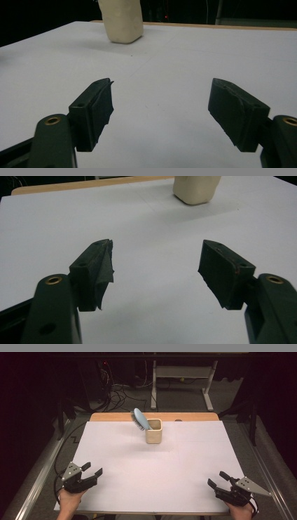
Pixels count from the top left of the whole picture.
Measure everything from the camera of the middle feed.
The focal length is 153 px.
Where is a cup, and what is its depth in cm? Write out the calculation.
Location: (196, 189)
Edge pixels: (173, 190), (215, 190)
Span in the image = 215 - 173 = 42 px
Physical span ≈ 9.5 cm
Distance = focal length · physical span / span in the image = 153 · 9.5 / 42 = 34.6 cm
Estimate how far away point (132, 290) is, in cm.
19.0
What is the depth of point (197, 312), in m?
0.18
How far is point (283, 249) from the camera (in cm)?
26.9
